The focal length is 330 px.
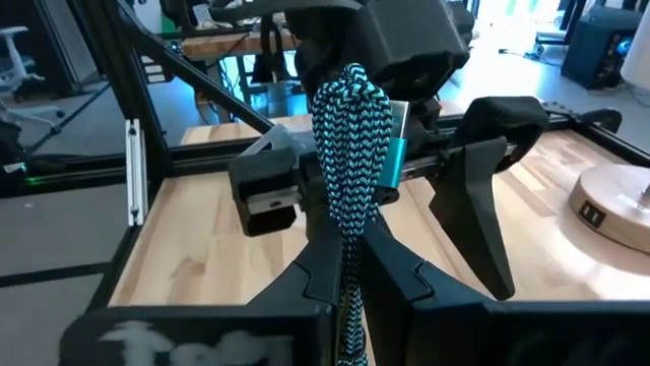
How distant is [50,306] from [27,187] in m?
0.275

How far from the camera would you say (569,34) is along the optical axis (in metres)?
3.400

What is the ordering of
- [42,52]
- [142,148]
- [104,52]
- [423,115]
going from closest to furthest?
[423,115] → [104,52] → [142,148] → [42,52]

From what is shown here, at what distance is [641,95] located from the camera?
2674 mm

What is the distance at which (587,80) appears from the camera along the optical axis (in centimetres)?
283.8

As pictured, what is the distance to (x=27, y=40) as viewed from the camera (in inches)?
119.61

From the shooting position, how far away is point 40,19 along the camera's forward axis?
2993 mm

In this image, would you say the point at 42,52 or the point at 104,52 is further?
the point at 42,52

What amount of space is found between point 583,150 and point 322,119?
611 millimetres

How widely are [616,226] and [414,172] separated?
0.338 meters

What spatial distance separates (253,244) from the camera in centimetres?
40.9

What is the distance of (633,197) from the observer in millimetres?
388

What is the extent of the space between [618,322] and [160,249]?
446mm

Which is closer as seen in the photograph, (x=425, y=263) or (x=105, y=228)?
(x=425, y=263)

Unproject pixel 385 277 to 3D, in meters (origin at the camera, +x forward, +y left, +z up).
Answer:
(0.076, -0.015, -0.022)

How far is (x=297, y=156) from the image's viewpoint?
167 mm

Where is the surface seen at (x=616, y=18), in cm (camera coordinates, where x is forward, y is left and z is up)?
(269.7, -241.9, 133.8)

